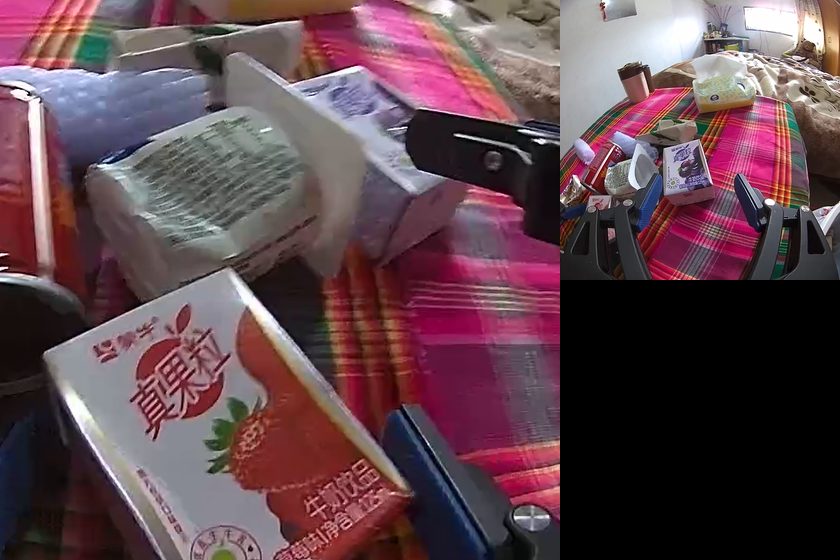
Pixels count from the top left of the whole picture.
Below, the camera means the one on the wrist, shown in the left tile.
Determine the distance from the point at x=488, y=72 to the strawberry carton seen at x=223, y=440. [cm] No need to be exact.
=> That's roughly 36 centimetres.
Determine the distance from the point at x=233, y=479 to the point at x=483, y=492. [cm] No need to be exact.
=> That's roughly 5 centimetres.
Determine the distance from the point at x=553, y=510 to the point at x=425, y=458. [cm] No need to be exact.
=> That's roughly 8 centimetres.
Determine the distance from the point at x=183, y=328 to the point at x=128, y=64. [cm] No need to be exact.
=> That's roughly 12 centimetres.
